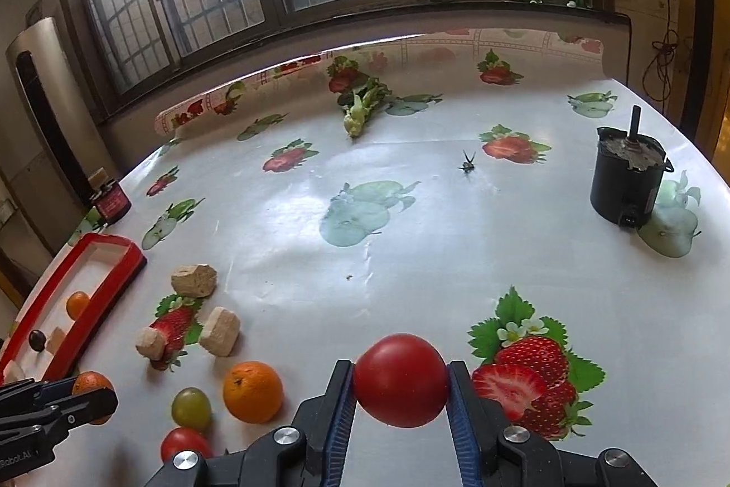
(1) Starting at the red tomato at (400, 380) in the picture, which direction, right or left, leads horizontally to the orange at (251, 387)?
Solution: Left
(2) As the camera sees it, on which side, left or right, is the red tomato at (400, 380) free to be touched without a sideways swipe also catching the orange at (251, 387)?
Solution: Right
